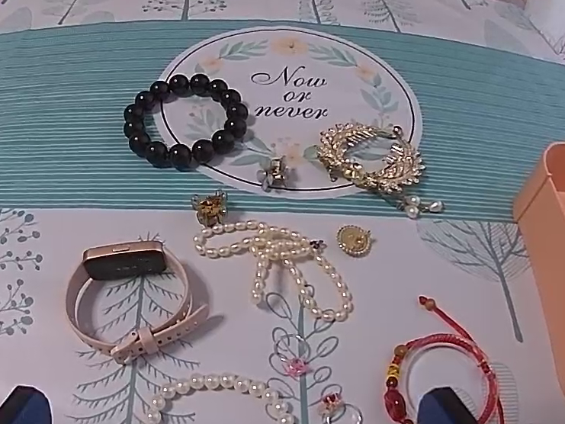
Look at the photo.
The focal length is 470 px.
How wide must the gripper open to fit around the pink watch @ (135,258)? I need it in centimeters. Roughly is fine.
about 7 cm
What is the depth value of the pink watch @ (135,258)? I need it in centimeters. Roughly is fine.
about 26 cm
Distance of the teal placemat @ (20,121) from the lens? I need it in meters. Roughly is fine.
about 0.35 m
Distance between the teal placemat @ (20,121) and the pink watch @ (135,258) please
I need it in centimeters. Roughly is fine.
about 19 cm
